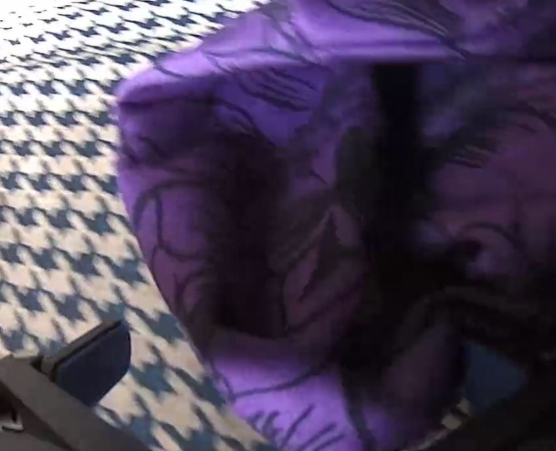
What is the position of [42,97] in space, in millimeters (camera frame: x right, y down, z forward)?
(-146, -78, 269)

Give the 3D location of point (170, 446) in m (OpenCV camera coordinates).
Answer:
(-0.038, 0.079, 0.158)

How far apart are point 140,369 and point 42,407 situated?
10.7 cm

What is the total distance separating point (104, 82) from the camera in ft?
0.87

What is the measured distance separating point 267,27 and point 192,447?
0.473ft

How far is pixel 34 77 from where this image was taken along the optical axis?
10.89 inches

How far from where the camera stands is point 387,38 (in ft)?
0.44

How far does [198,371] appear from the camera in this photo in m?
0.17

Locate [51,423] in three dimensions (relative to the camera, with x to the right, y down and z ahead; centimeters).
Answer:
(-3.7, 3.3, 6.9)

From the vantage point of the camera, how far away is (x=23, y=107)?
0.27 meters

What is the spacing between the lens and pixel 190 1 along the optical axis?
11.70 inches

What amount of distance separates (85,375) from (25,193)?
168 millimetres

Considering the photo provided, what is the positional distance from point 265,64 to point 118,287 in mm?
112

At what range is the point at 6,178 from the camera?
0.25 m

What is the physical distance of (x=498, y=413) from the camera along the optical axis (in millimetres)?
72

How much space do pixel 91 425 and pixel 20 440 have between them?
0.50 inches

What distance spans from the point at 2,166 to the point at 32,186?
0.03 metres

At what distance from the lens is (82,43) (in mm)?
300
